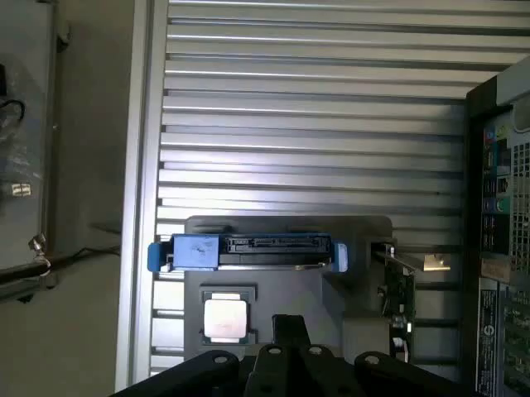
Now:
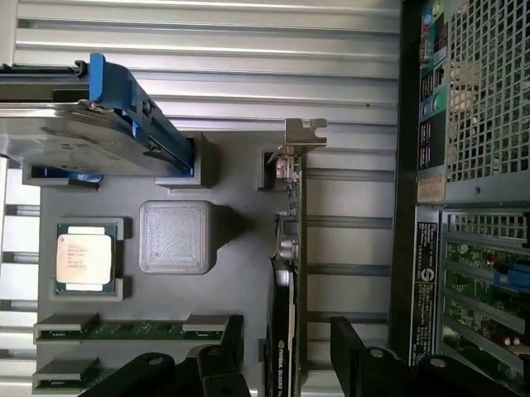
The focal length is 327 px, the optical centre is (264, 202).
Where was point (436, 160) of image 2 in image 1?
[499, 248]
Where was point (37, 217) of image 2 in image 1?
[180, 282]
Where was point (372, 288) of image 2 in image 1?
[443, 337]
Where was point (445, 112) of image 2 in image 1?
[509, 216]
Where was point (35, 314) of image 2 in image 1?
[180, 358]
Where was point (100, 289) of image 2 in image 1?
[237, 341]
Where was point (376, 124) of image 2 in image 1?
[444, 208]
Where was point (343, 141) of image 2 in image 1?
[418, 222]
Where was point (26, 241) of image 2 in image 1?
[172, 301]
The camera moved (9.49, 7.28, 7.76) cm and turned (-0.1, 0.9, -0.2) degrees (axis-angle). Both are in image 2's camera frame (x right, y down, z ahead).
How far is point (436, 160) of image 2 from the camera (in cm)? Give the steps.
Same point in image 1: (499, 248)
Lens distortion: small
With the camera's turn undone = (499, 248) rotated by (0.1, -0.9, 0.2) degrees = (491, 248)
Disparity in y = 248 − 160 = 88 px
Pixels from centre = 248 − 202 = 46 px
Depth = (focal length × move down − pixels from centre × move ahead) / disparity = (327 × 7.28 − 46 × 7.76) / 88 = (2380.56 − 356.96) / 88 = 2023.6 / 88 = 23.0 cm
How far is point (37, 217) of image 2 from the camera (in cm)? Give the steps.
Same point in image 1: (180, 282)
Lens distortion: small
With the camera's turn undone = (180, 282) rotated by (0.1, -0.9, 0.2) degrees = (174, 281)
Disparity in x = 174 − 37 = 137 px
Pixels from centre = 174 − 264 = -90 px
Depth = (focal length × move right − pixels from centre × move ahead) / disparity = (327 × 9.49 − (-90) × 7.76) / 137 = (3103.23 − (-698.4)) / 137 = 3801.63 / 137 = 27.7 cm
